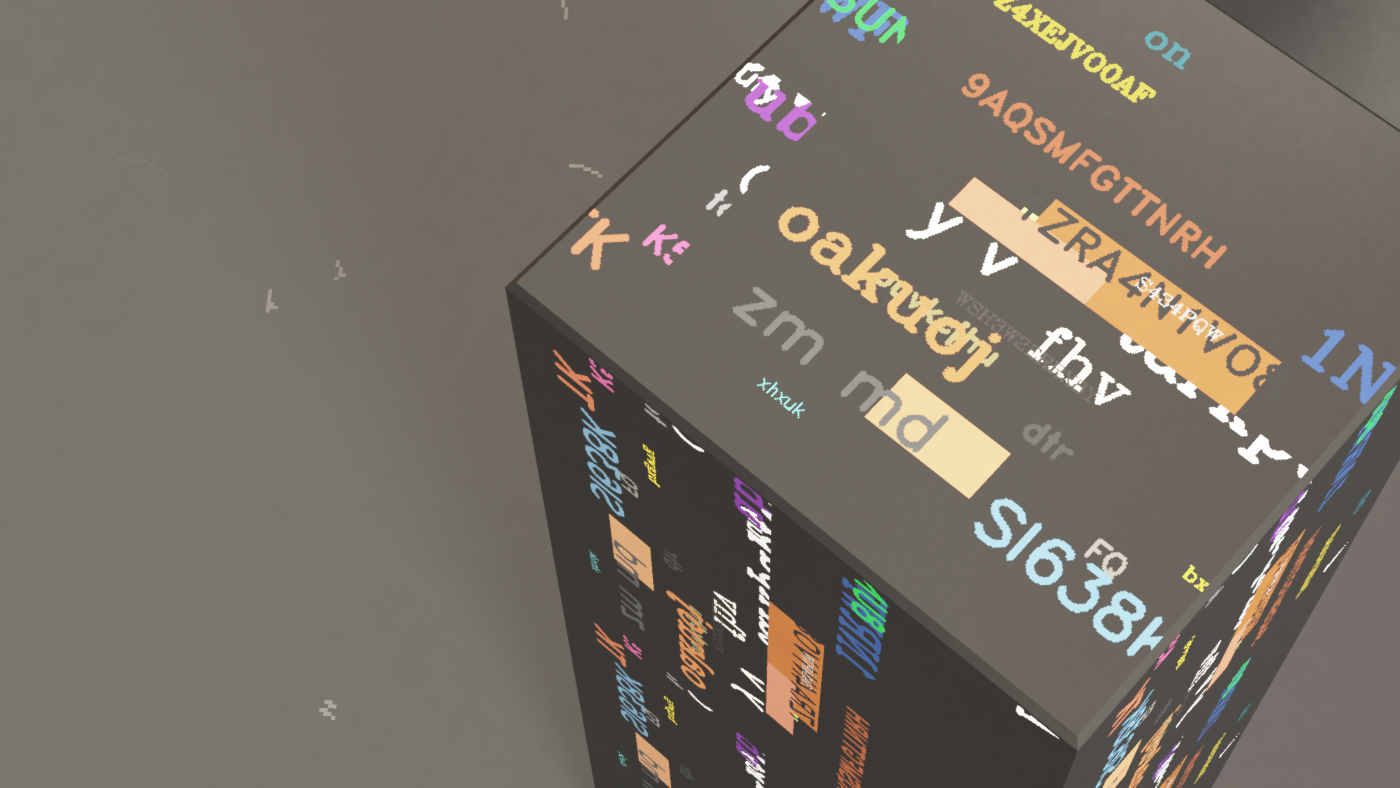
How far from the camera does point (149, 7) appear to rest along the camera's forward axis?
493 millimetres

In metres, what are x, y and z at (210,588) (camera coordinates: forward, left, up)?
(0.437, 0.087, -0.035)

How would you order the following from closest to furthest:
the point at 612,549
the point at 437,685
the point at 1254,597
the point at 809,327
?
the point at 809,327, the point at 1254,597, the point at 612,549, the point at 437,685

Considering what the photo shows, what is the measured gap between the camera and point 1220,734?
1.118 ft

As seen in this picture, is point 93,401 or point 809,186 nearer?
point 809,186

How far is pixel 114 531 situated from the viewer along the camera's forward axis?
0.442 metres

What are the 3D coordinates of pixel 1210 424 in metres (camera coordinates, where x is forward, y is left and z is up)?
(0.228, -0.048, -0.003)

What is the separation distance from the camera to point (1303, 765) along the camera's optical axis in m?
0.419

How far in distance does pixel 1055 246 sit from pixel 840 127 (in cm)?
2.5

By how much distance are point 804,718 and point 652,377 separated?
0.183 ft

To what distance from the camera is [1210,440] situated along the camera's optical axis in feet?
0.745

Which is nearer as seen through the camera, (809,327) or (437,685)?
(809,327)

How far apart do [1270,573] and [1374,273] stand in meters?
0.035

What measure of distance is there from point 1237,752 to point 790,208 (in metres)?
0.215

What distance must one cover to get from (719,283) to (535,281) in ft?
0.058

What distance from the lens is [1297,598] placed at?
11.72 inches

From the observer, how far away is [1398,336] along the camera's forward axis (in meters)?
0.232

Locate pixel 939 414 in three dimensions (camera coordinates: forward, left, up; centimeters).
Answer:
(22.9, -2.2, -0.2)

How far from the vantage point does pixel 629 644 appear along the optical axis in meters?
0.301

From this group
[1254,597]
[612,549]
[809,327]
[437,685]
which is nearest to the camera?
[809,327]

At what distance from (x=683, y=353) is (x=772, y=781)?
3.35 inches

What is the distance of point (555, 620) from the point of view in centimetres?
43.3

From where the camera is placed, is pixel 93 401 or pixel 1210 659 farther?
pixel 93 401
